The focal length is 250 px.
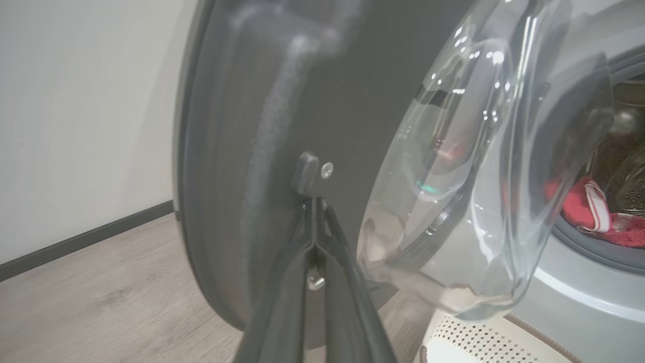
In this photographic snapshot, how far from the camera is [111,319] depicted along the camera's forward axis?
0.51 metres

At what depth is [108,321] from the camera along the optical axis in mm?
505
